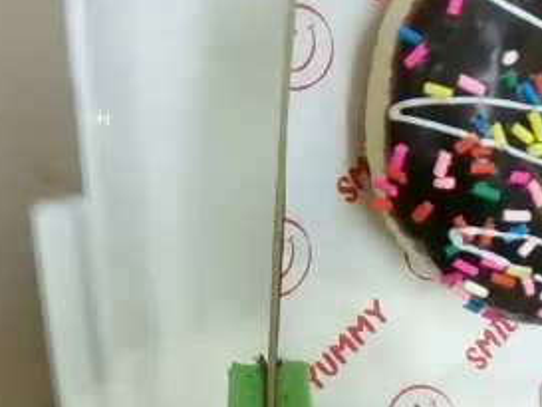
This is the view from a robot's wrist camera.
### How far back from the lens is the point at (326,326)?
~0.153 m

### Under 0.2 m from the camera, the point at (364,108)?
yes

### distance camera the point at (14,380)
~0.212 m

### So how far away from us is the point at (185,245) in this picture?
~0.214 m

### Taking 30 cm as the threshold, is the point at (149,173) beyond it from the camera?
no

